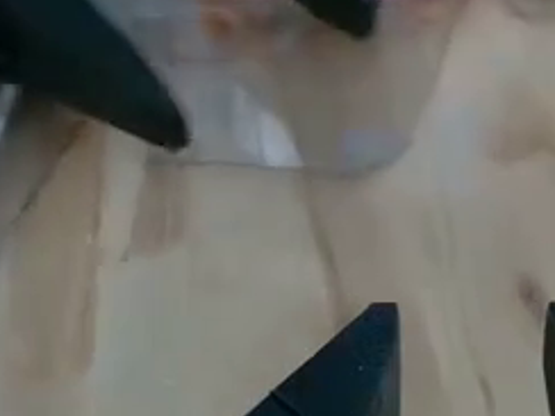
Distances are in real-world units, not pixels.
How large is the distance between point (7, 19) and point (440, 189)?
208 millimetres

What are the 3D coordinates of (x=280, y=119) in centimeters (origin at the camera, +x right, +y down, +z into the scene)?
(0.3, -4.5, 38.1)

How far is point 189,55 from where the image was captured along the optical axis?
44.7 cm

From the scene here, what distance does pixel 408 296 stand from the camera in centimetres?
28.3

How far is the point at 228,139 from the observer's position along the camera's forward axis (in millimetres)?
382

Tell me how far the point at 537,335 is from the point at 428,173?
9.7cm

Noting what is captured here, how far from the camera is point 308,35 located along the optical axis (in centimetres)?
42.3

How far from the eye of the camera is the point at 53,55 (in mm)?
144

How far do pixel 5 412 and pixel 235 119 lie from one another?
0.171 metres

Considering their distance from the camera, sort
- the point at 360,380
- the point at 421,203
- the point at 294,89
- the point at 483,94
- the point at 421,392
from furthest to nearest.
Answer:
the point at 294,89, the point at 483,94, the point at 421,203, the point at 421,392, the point at 360,380

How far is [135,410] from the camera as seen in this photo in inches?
11.47

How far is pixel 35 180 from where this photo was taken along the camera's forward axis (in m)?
0.413

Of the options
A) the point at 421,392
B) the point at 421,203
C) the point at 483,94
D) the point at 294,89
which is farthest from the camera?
the point at 294,89

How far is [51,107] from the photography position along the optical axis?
1.485ft

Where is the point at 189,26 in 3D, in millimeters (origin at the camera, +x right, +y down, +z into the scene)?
(-50, -110, 470)

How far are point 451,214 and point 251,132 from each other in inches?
4.79

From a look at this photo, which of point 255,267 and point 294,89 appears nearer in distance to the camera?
point 255,267

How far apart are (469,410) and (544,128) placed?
13.9cm

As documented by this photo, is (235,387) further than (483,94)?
No

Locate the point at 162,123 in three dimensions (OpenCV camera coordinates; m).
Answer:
(-0.020, -0.015, 0.138)

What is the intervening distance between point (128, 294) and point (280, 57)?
0.159 metres

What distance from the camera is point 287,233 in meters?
0.327
